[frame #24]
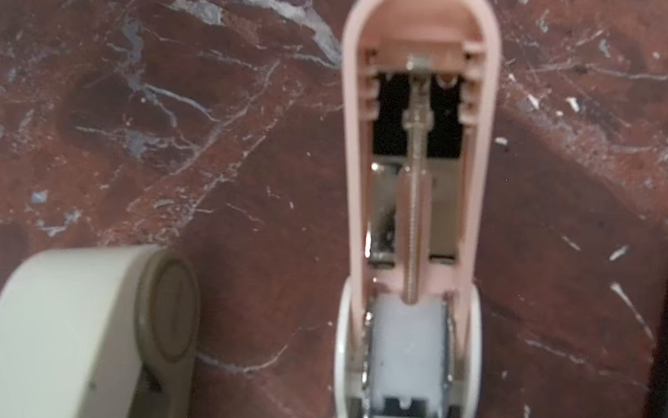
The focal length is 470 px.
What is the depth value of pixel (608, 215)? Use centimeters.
11.8 cm

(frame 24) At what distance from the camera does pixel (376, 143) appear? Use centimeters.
8.1 cm

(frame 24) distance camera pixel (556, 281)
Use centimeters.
11.2 cm

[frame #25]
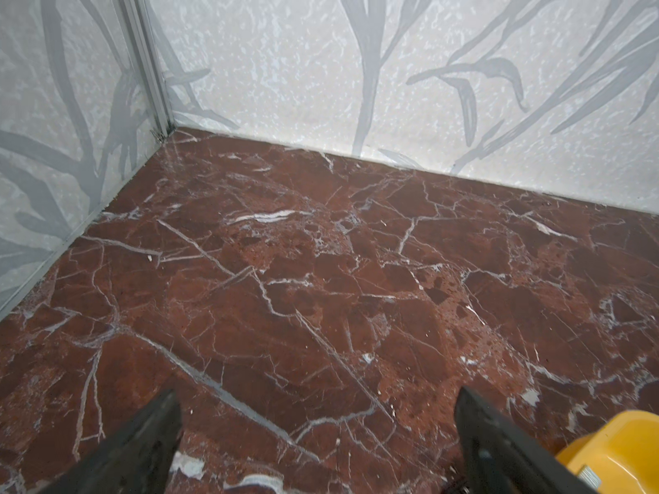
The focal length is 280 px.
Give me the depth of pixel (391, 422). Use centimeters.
26.3 cm

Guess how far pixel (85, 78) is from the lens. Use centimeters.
37.7 cm

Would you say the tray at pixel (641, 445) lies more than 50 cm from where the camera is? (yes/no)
No

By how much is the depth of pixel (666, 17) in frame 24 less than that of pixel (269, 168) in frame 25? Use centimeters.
33.0 cm

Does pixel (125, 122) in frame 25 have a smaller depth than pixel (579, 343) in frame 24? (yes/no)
No

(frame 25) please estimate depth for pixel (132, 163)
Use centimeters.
49.2 cm

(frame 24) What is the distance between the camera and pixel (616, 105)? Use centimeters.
13.3 cm

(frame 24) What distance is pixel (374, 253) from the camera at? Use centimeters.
8.7 cm

